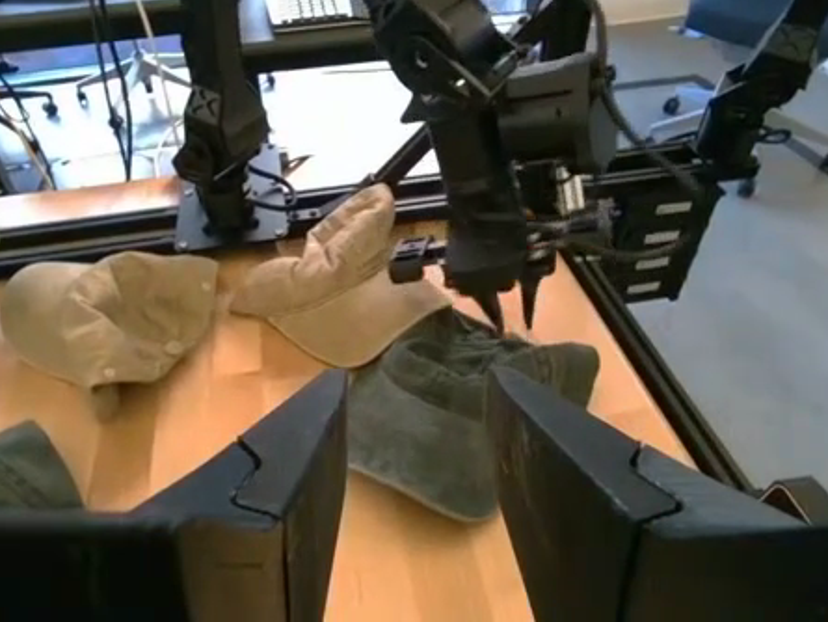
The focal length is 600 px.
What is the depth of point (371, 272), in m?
0.591
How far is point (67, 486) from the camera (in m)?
0.459
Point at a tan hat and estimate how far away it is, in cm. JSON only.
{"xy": [106, 321], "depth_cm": 52.9}
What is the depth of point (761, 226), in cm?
206.0
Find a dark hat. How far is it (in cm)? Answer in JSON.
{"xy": [6, 472], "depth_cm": 44.1}
